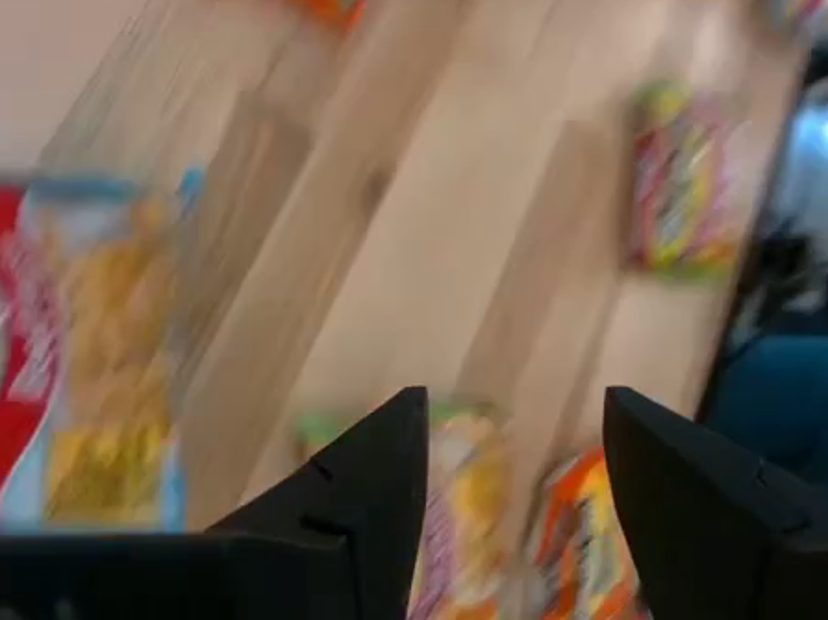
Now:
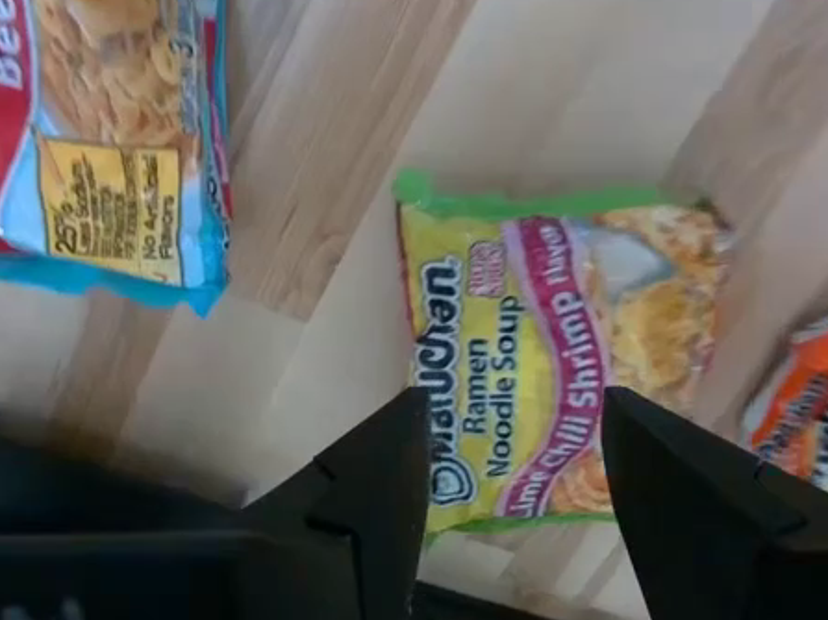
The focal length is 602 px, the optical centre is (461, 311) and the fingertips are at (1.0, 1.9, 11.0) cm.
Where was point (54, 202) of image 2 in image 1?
[55, 480]
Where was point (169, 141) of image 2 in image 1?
[156, 417]
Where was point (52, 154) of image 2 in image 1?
[59, 444]
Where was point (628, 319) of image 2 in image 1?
[459, 488]
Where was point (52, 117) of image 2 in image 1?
[67, 417]
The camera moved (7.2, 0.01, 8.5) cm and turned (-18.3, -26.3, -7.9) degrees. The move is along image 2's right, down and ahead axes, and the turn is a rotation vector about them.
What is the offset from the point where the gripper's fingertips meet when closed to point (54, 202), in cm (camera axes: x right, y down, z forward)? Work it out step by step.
Same point in image 1: (55, 480)
Lens distortion: small
Corrected for the turn = (55, 480) rotated by (18.3, 26.3, 7.9) degrees = (382, 240)
Parallax in x = 382 - 54 = 328 px
Pixels from centre = 382 - 461 = -79 px
Depth = (focal length × move right - pixels from centre × move ahead) / parallax = (602 × 7.2 - (-79) × 8.5) / 328 = (4334.4 - (-671.5)) / 328 = 5005.9 / 328 = 15.3 cm
Right of the camera = (x - centre x) × depth / focal length = (54 - 461) × 15.3 / 602 = -10.3 cm
Down from the camera = (y - centre y) × depth / focal length = (202 - 311) × 15.3 / 602 = -2.8 cm
From the fingertips = (right, down, depth) - fingertips = (-10.3, -2.8, 15.3) - (1.0, 1.9, 11.0) = (-11.3, -4.7, 4.3) cm
Between the fingers? no
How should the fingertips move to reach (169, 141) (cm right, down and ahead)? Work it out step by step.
Same point in image 1: (156, 417)
Lens distortion: small
Corrected for the turn = (156, 417) rotated by (18.3, 26.3, 7.9) degrees = (458, 199)
Parallax in x = 458 - 169 = 289 px
Pixels from centre = 458 - 461 = -3 px
Depth = (focal length × move right - pixels from centre × move ahead) / parallax = (602 × 7.2 - (-3) × 8.5) / 289 = (4334.4 - (-25.5)) / 289 = 4359.9 / 289 = 15.1 cm
Right of the camera = (x - centre x) × depth / focal length = (169 - 461) × 15.1 / 602 = -7.3 cm
Down from the camera = (y - centre y) × depth / focal length = (141 - 311) × 15.1 / 602 = -4.3 cm
From the fingertips = (right, down, depth) - fingertips = (-7.3, -4.3, 15.1) - (1.0, 1.9, 11.0) = (-8.3, -6.2, 4.1) cm
Between the fingers? no
